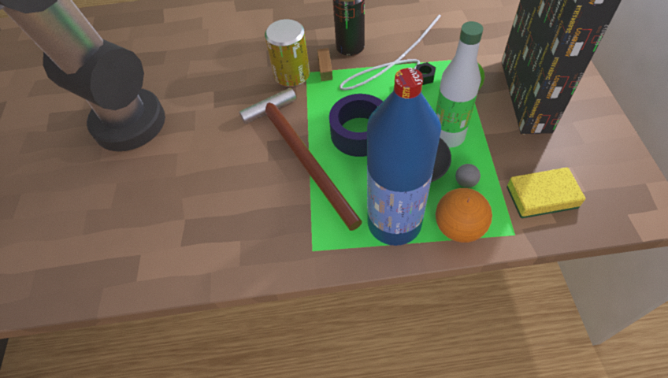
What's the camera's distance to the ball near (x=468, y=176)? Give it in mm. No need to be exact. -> Roughly 749 mm.
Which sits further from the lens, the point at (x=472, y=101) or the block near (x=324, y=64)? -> The block near (x=324, y=64).
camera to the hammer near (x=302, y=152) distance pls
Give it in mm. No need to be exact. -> Roughly 809 mm.
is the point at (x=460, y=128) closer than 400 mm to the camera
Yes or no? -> No.
